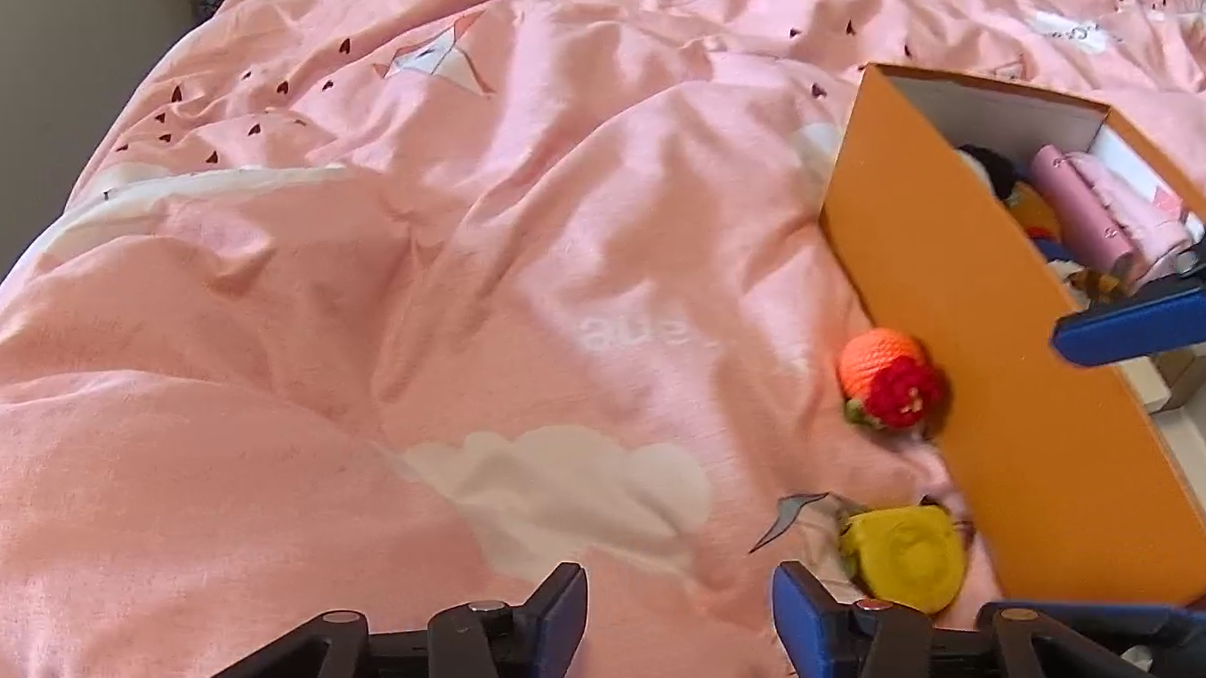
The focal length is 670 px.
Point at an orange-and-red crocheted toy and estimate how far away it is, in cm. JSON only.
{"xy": [891, 381], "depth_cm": 28.0}
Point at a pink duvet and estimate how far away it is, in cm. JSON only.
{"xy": [409, 253], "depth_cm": 31.7}
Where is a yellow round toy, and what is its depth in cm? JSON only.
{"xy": [901, 556], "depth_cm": 26.9}
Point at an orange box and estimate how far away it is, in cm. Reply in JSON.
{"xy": [1016, 395], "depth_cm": 23.6}
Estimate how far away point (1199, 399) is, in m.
0.327
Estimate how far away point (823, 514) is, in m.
0.272
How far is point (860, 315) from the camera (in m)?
0.339
